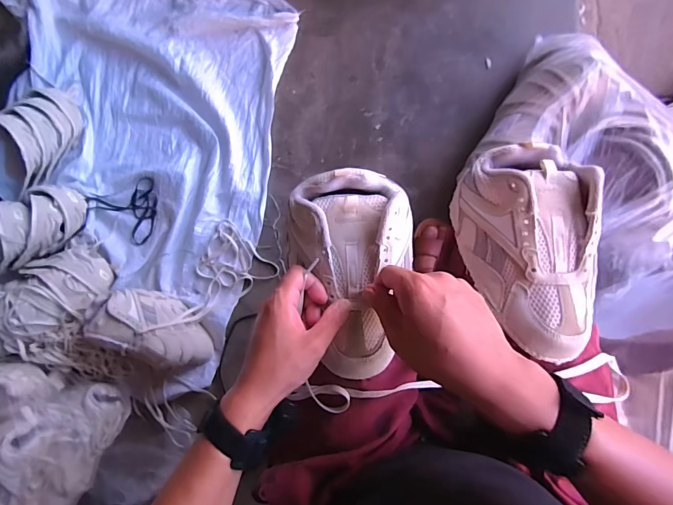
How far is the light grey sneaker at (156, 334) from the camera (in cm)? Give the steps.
Opposite edges: (100, 307), (213, 356)
Actual size across the view ≈ 26.3 cm
Size in the image = √((213 - 100)² + (356 - 307)²) = 123 px
Focal length ≈ 380 px
Distance = focal length × actual size / size in the image = 380 × 26.3 / 123 = 81.3 cm
